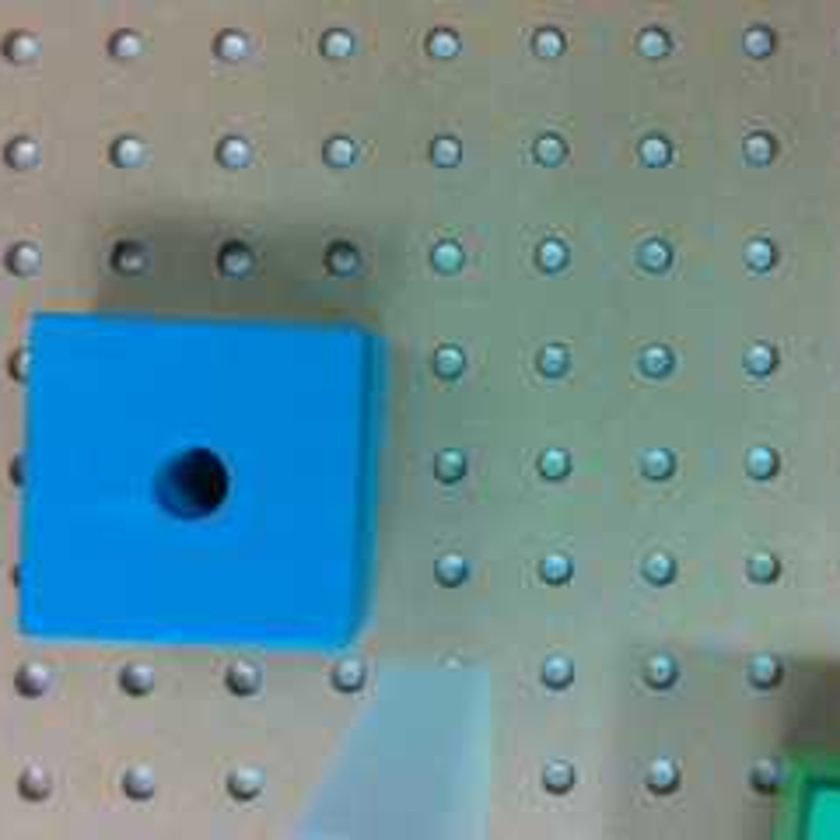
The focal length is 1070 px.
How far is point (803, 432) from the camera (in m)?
0.26
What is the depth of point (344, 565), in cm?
23.0
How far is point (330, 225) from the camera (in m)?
0.26
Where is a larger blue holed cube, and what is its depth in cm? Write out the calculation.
Location: (194, 477)
Edge pixels: (193, 639), (206, 324)
Apparent size = √((206 - 193)² + (639 - 324)²) = 315 px
Actual size ≈ 6.7 cm
Distance from the camera = focal length · actual size / apparent size = 1070 · 6.7 / 315 = 22.8 cm
